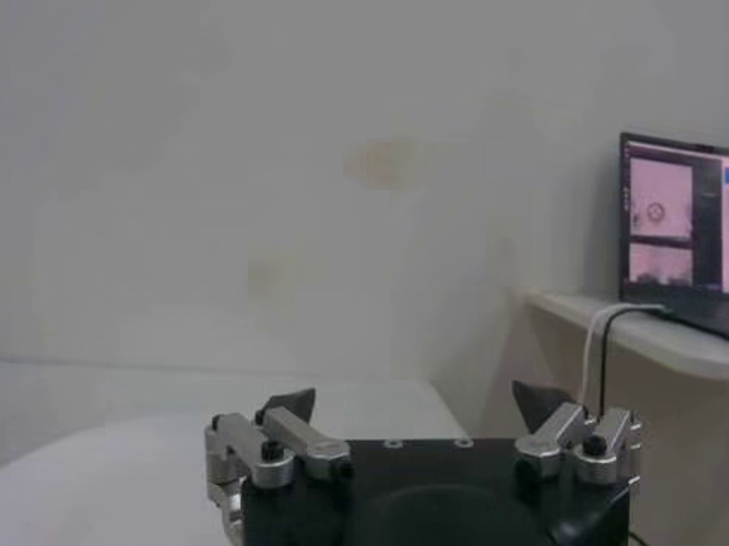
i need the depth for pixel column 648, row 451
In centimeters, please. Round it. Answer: It's 78 cm away.
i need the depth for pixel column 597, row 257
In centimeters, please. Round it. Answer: Depth: 77 cm.
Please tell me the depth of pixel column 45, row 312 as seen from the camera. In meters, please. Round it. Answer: Close to 0.69 m.
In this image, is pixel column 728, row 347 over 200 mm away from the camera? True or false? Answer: true
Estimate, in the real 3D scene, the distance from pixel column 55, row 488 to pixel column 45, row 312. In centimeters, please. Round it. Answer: Around 37 cm.
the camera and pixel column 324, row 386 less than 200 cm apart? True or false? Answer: true
